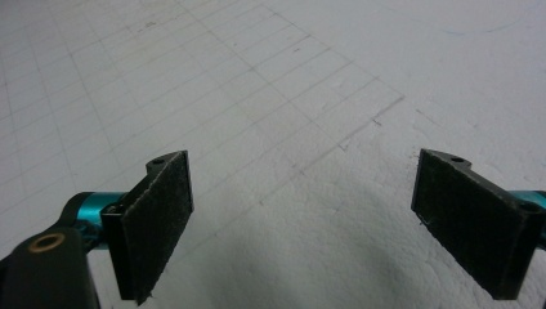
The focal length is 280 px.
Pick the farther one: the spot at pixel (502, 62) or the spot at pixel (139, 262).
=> spot at pixel (502, 62)
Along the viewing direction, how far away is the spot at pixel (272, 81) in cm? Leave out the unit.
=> 16.9
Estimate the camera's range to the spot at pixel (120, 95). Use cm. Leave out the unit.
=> 18.1
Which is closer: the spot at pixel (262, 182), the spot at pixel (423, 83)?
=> spot at pixel (262, 182)
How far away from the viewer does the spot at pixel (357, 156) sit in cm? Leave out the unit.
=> 13.4
